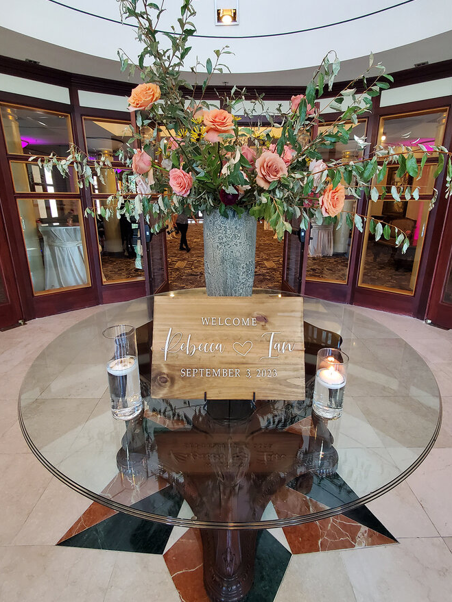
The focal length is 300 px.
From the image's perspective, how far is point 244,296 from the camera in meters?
1.06

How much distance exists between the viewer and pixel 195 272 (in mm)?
5008

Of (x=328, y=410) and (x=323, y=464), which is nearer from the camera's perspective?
(x=323, y=464)

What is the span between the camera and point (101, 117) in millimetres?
3245

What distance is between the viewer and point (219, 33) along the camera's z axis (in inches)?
97.0

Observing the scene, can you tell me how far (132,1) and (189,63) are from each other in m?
2.38

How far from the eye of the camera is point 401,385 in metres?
1.20

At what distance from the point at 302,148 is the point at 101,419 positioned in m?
1.10

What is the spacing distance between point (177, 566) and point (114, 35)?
3499 millimetres

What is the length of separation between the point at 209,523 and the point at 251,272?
0.73m

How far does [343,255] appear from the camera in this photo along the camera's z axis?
3.75 meters

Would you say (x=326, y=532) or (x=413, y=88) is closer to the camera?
(x=326, y=532)

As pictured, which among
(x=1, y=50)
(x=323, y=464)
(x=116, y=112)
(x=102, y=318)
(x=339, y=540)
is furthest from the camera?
(x=116, y=112)

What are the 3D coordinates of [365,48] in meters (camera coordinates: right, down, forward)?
(1.14, -2.06, 2.28)

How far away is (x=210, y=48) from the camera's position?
2.52 m

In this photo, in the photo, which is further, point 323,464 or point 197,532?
point 197,532

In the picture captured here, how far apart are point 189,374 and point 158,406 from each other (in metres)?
0.29

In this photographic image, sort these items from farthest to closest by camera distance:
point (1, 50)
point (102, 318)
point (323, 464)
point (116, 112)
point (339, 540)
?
point (116, 112), point (1, 50), point (102, 318), point (339, 540), point (323, 464)

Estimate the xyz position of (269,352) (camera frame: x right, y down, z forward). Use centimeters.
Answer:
(13, 15, 90)

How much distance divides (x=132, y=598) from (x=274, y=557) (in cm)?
53

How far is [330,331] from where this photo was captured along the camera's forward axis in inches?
70.9

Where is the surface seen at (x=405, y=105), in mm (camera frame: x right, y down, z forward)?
(1866, -2038, 2925)

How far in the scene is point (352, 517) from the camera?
137cm
